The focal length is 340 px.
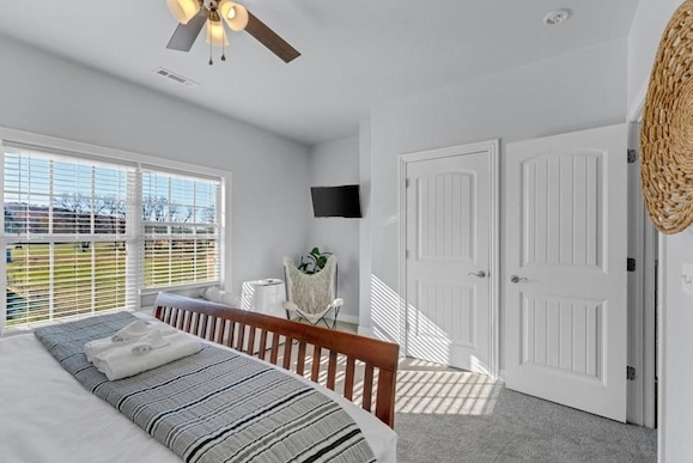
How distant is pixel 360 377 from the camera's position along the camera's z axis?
295 centimetres

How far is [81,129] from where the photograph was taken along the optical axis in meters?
2.98

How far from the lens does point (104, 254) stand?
3201 mm

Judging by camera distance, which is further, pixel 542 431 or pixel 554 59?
pixel 554 59

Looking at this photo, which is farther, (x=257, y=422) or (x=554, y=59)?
(x=554, y=59)

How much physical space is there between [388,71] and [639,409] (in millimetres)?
3124

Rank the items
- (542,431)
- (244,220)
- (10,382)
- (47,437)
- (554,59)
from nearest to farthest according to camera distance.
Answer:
(47,437) → (10,382) → (542,431) → (554,59) → (244,220)

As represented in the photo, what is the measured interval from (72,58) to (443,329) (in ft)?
12.8

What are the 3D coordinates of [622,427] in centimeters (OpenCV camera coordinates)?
(179, 127, 215)

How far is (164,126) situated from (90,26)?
116cm

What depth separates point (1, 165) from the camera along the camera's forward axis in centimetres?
260

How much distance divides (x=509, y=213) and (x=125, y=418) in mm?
2713

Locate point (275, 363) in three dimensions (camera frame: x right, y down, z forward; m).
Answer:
(-0.34, 0.63, 1.66)

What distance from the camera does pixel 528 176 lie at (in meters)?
2.66

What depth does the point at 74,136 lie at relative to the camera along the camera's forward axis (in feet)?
9.63

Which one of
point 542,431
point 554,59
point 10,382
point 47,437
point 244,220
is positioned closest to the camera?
point 47,437

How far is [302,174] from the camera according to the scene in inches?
204

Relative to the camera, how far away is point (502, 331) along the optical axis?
2.89m

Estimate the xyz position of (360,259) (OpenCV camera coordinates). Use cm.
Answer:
(19, 36, 448)

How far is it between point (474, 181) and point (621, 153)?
3.54ft

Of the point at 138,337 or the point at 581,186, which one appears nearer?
the point at 138,337

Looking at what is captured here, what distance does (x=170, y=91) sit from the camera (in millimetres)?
3465

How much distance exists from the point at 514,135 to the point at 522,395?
6.90 feet
